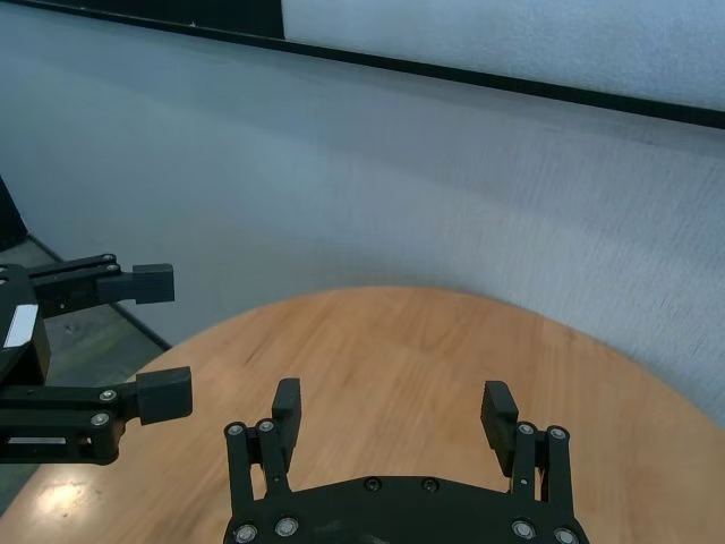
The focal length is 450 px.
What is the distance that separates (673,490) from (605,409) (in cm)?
7.8

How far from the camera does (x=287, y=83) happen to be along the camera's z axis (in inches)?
23.13

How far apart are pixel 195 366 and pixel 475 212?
340 mm

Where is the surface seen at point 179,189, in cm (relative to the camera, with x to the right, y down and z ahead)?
(-37.6, -17.4, 91.6)

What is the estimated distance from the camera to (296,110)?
1.971ft

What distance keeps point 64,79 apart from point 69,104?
6.4cm

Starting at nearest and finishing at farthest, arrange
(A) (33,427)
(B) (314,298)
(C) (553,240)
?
(A) (33,427), (C) (553,240), (B) (314,298)

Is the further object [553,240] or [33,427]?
[553,240]

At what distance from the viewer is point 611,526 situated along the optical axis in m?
0.323

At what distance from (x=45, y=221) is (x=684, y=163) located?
6.766ft

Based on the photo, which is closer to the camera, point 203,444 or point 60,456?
point 60,456

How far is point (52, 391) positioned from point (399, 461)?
0.282 metres

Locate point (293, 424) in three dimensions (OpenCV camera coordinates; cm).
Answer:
(-2.3, 5.1, 15.1)

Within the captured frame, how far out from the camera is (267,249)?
812mm

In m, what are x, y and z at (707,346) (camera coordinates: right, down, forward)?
(0.322, 0.067, 0.412)

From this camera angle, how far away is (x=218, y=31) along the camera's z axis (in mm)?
595

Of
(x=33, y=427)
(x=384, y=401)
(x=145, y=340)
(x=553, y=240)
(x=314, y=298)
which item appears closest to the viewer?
(x=33, y=427)

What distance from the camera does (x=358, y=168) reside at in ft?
1.901

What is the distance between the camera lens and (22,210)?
75.91 inches

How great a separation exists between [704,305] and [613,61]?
230 millimetres

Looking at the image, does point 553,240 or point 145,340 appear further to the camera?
point 145,340

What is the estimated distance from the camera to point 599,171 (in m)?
0.399

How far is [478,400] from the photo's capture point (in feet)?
1.361
